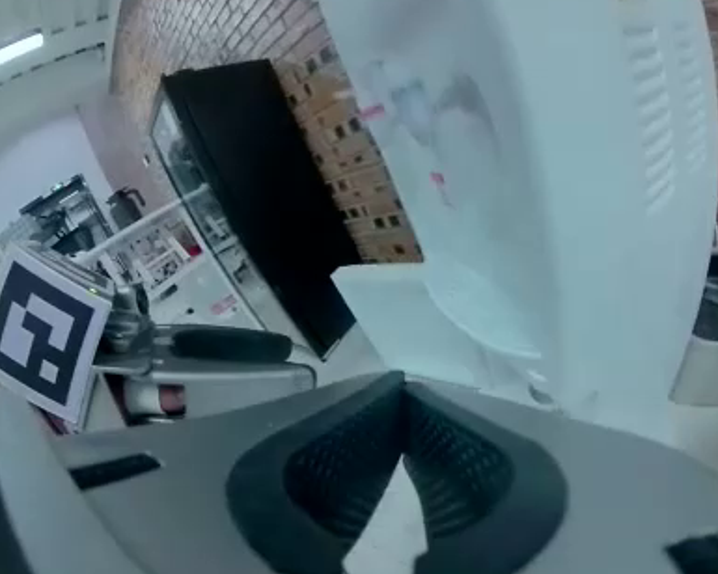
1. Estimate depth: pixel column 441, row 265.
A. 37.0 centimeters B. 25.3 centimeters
A. 37.0 centimeters
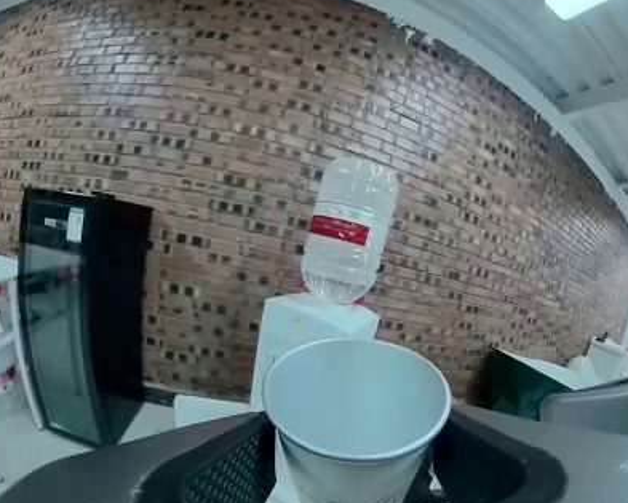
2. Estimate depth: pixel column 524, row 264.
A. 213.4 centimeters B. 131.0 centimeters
B. 131.0 centimeters
